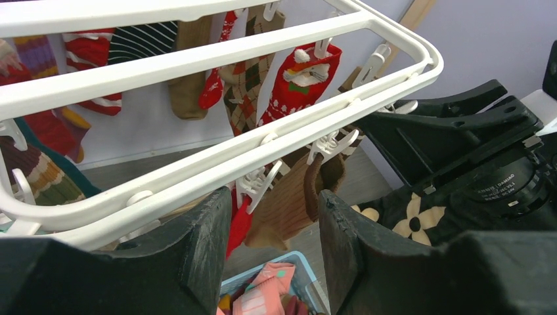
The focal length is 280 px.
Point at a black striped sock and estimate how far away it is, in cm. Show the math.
Location: (140, 42)
Edge pixels: (110, 46), (175, 37)
Size in the image = √((175 - 110)² + (46 - 37)²) = 66 px
Actual size ≈ 9.7 cm
Distance from the camera = focal length · actual size / size in the image = 280 · 9.7 / 66 = 41.2 cm
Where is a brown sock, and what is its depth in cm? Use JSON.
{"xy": [186, 85], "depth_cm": 53.6}
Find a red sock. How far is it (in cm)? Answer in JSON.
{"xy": [87, 42], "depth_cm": 39.5}
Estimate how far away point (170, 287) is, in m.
0.064
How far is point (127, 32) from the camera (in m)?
0.400
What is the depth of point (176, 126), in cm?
64.3
